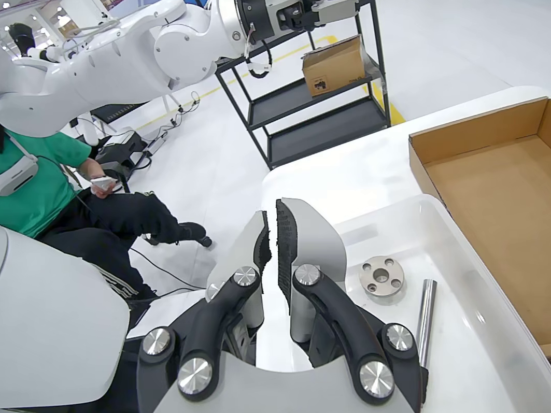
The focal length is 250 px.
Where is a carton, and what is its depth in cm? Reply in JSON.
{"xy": [337, 65], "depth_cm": 114.9}
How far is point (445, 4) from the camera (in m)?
2.317
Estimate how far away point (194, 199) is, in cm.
181.8
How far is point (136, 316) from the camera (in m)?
0.866
